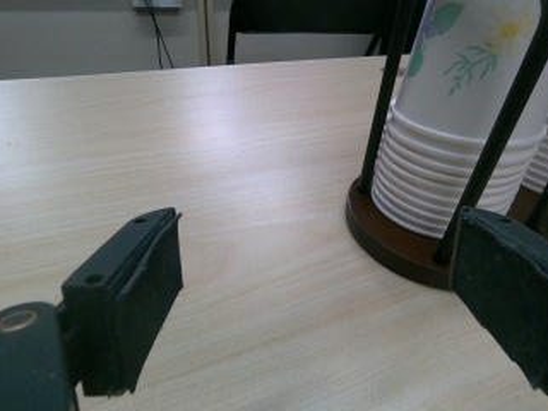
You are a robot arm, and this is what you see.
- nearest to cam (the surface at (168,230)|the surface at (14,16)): the surface at (168,230)
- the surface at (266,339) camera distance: 0.150 m
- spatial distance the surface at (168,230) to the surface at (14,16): 1.476 m
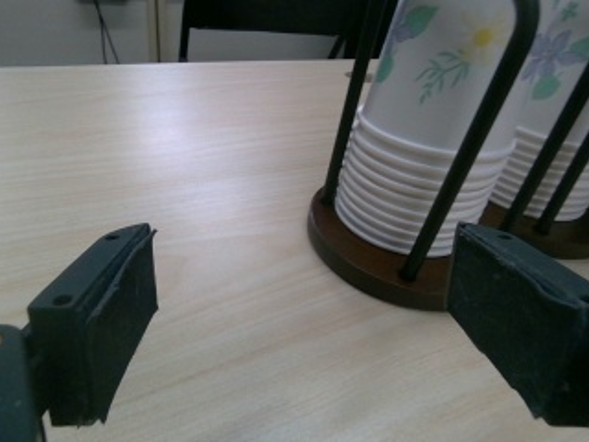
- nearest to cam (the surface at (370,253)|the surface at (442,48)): the surface at (442,48)
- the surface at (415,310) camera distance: 0.184 m
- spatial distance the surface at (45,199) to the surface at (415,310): 0.201 m
